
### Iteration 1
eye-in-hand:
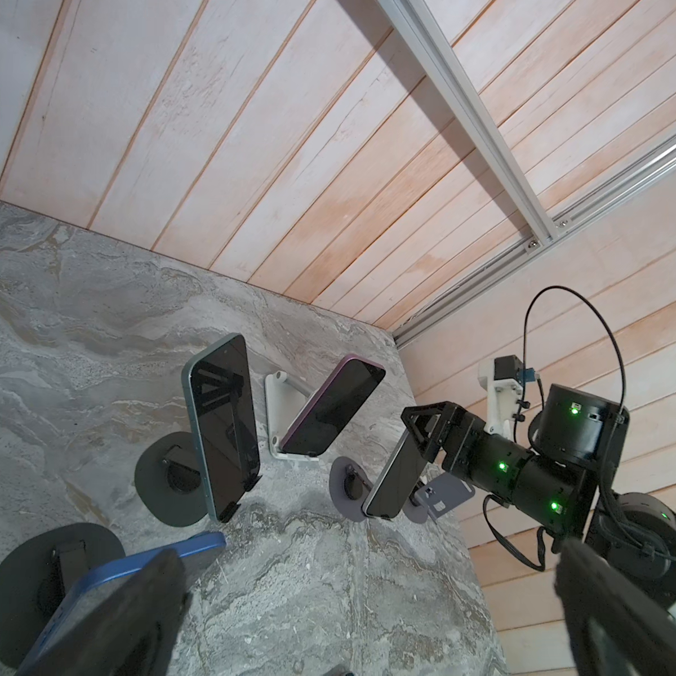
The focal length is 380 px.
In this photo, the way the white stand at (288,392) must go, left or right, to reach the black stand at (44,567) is left.
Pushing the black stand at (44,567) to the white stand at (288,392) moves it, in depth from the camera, farther
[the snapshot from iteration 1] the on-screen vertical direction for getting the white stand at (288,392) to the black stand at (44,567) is down

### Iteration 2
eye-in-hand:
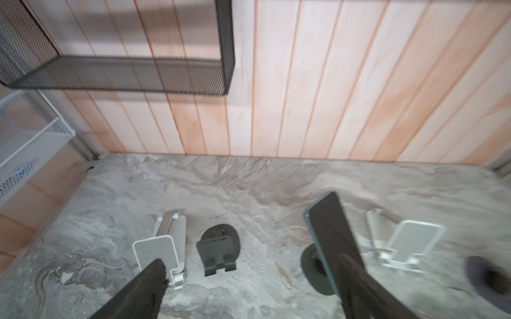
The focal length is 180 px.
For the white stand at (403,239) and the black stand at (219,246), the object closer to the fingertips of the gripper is the black stand.
